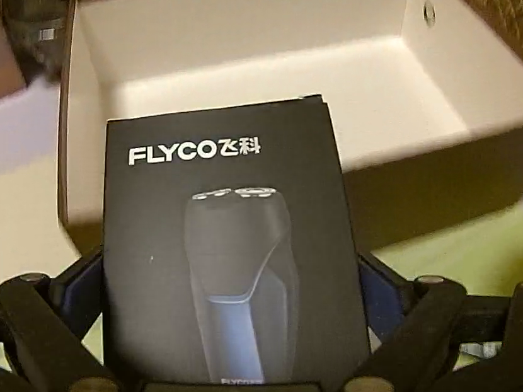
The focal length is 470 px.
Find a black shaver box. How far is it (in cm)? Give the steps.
Location: (232, 279)
Opposite edges: (104, 270), (352, 240)
Apparent size = √((352 − 104)² + (270 − 240)²) = 250 px
Actual size ≈ 7.2 cm
Depth = focal length × actual size / apparent size = 470 × 7.2 / 250 = 13.5 cm
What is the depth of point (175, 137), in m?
0.150
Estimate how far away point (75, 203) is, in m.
0.250
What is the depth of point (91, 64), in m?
0.416
